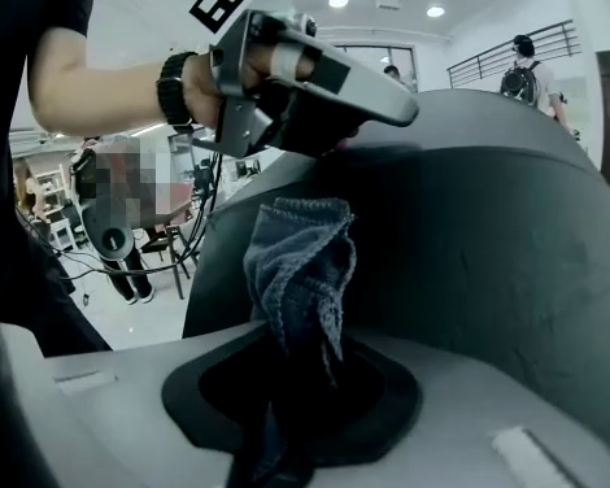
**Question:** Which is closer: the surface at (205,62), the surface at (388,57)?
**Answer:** The surface at (205,62) is the nearer one.

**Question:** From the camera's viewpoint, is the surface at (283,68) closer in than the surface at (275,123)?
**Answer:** yes

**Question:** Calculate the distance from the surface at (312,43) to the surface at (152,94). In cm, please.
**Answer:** roughly 14.8 cm

